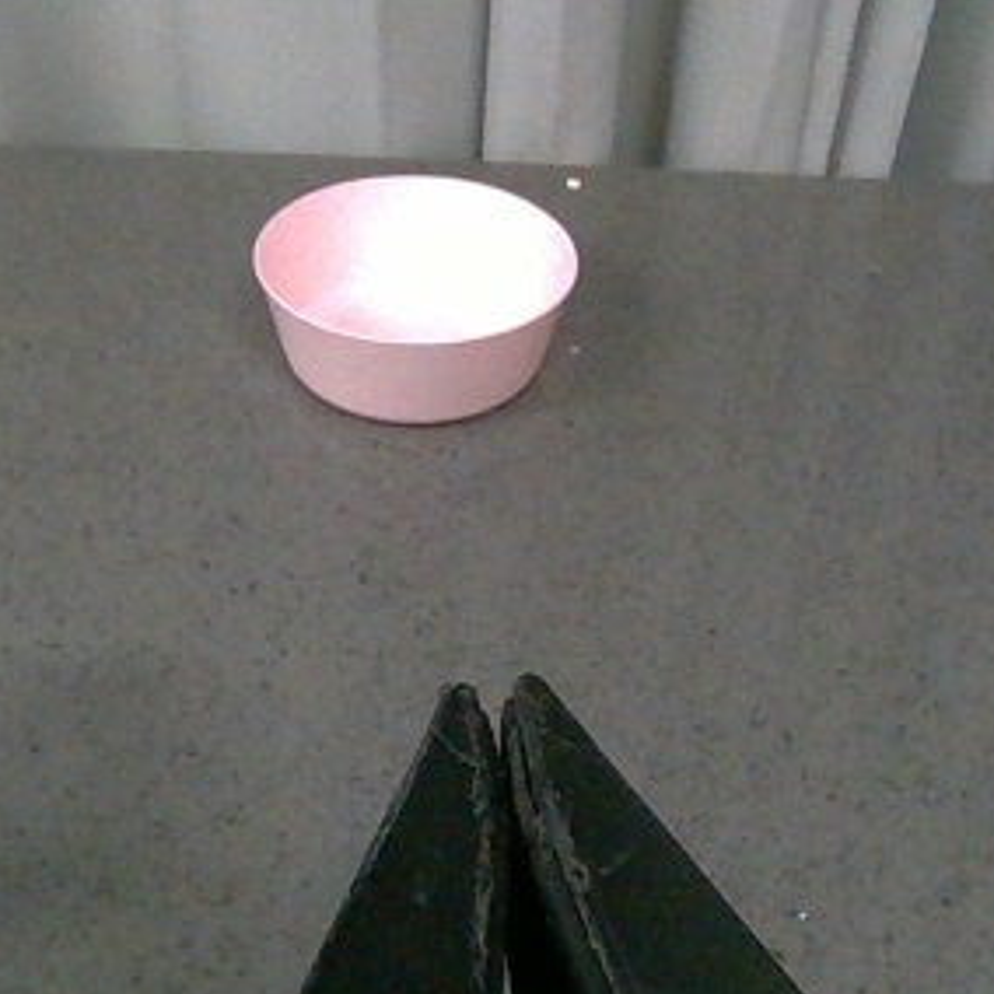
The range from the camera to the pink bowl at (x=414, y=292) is 58cm.
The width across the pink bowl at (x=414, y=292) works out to 11cm.
